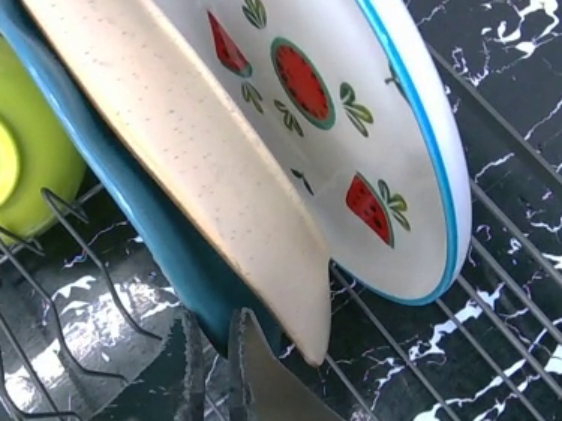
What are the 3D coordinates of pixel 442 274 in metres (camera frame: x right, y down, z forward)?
(0.057, 0.023, 0.215)

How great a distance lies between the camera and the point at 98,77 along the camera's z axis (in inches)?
5.14

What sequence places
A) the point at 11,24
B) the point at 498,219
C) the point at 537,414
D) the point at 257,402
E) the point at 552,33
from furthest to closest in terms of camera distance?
1. the point at 552,33
2. the point at 498,219
3. the point at 537,414
4. the point at 11,24
5. the point at 257,402

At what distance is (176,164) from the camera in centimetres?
13.1

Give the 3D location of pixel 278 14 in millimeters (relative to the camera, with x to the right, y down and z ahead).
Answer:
(-2, -67, 206)

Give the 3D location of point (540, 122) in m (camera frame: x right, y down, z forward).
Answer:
(0.141, -0.048, 0.338)

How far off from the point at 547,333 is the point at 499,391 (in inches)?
1.53

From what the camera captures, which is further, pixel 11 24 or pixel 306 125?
pixel 306 125

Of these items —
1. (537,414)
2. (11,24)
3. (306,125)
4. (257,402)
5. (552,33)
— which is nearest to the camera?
(257,402)

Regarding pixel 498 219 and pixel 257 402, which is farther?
pixel 498 219

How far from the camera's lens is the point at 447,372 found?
306 mm

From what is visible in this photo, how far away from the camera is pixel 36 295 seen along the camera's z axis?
0.330 meters

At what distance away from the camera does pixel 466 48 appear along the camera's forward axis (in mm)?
352

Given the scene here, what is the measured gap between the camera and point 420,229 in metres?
0.215

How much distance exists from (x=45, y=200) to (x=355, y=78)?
6.11 inches

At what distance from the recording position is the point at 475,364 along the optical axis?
12.03 inches

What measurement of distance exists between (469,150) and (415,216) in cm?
14.3

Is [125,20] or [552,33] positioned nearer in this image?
[125,20]

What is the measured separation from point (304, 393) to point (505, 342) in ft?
0.813

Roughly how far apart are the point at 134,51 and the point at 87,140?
29 mm

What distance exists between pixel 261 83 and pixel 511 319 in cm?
17.7

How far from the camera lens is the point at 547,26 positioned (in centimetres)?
35.3

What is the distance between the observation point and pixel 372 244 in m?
0.262
